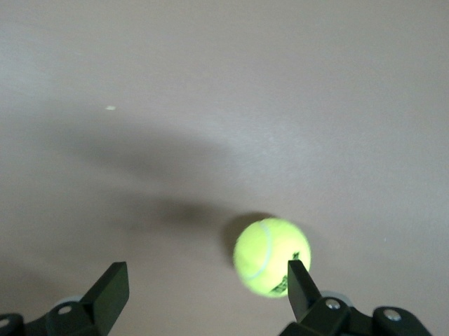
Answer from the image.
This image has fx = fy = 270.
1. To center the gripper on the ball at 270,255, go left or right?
Right
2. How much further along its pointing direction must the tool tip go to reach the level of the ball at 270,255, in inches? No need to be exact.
2 in
